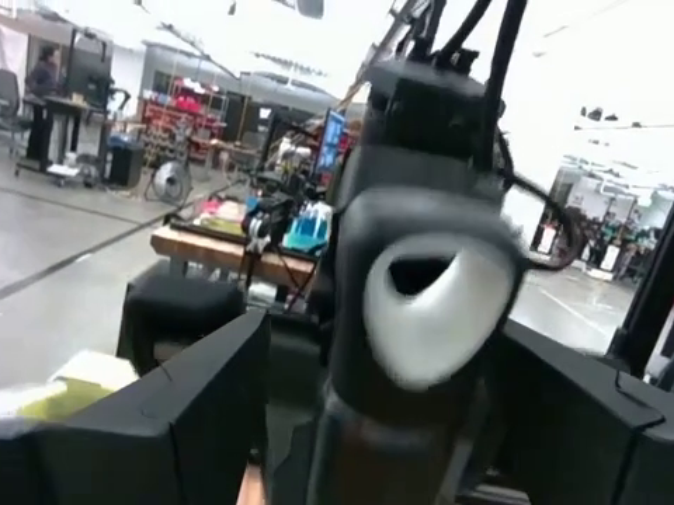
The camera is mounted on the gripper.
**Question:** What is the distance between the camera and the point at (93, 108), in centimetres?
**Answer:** It's roughly 508.3 cm from the lens.

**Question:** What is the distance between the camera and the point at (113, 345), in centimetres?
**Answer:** It's roughly 240.3 cm from the lens.

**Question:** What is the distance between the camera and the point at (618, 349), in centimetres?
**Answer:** It's roughly 58.2 cm from the lens.

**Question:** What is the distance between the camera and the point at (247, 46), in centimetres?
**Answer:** It's roughly 476.1 cm from the lens.

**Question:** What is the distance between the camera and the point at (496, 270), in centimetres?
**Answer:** It's roughly 9.3 cm from the lens.

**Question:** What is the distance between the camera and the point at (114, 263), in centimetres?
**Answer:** It's roughly 347.5 cm from the lens.

